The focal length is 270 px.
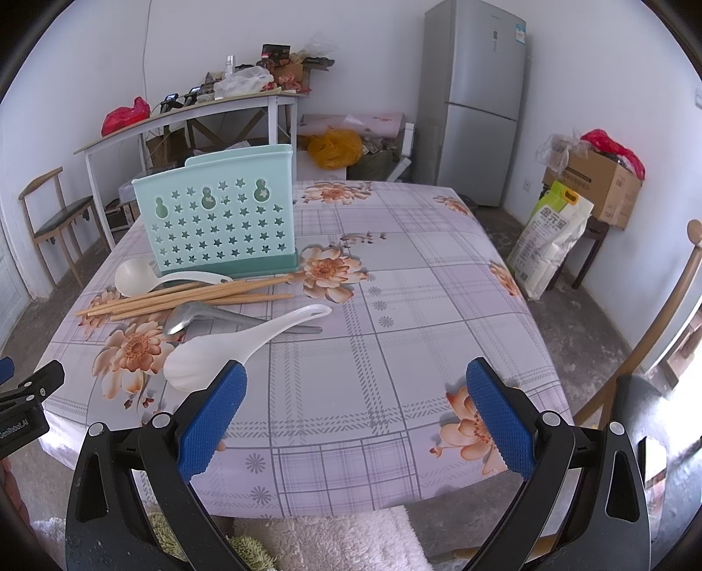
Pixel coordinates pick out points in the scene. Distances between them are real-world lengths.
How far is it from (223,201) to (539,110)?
1958 mm

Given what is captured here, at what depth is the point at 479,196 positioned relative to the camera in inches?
67.45

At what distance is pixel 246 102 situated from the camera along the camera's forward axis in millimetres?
760

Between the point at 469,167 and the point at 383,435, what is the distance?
1847mm

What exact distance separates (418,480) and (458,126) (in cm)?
182.3

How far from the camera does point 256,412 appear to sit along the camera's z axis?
0.592 feet

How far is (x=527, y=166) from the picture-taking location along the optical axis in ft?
4.687

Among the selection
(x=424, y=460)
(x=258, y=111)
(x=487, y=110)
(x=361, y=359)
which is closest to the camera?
(x=424, y=460)

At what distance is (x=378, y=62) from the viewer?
1.525 meters

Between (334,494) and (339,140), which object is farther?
(339,140)

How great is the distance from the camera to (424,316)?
274 mm

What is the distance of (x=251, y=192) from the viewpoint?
246 millimetres

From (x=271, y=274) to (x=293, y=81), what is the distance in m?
1.676

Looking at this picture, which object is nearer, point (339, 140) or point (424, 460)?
point (424, 460)

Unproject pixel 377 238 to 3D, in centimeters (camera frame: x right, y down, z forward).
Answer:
(3.6, -7.6, 39.6)

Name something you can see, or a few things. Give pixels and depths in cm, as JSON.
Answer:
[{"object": "white ladle", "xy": [136, 277], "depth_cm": 26.7}, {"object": "mint-green utensil holder", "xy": [220, 215], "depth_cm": 25.3}, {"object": "sack", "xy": [549, 237], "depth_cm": 90.4}, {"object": "white rice paddle", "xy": [246, 343], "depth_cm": 22.9}, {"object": "fridge", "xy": [476, 101], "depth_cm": 128.2}, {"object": "table", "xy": [417, 308], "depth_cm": 28.3}]

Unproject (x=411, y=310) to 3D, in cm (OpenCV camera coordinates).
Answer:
(6.1, 2.1, 28.1)

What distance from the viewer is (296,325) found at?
254mm
